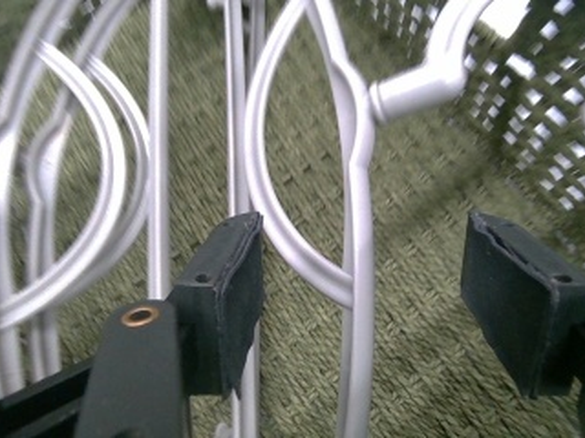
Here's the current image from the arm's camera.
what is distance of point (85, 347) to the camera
Looks like 21.9 centimetres.
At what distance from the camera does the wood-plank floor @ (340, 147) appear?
I can't spot any wood-plank floor.
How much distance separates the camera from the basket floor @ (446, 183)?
The depth is 21.1 centimetres.
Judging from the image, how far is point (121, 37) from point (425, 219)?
My estimate is 23.7 centimetres.
